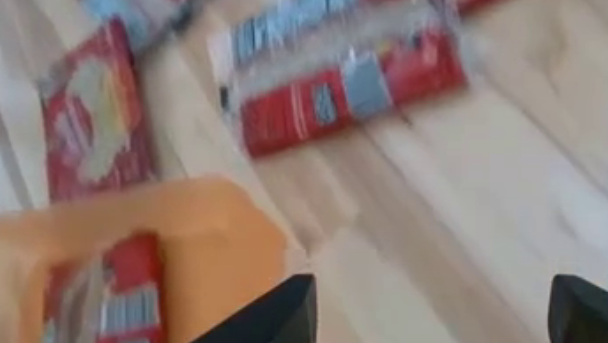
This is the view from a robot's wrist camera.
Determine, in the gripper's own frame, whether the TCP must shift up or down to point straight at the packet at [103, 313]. down
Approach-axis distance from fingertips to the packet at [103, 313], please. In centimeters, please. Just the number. 21.6
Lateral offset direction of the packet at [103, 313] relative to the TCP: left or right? left
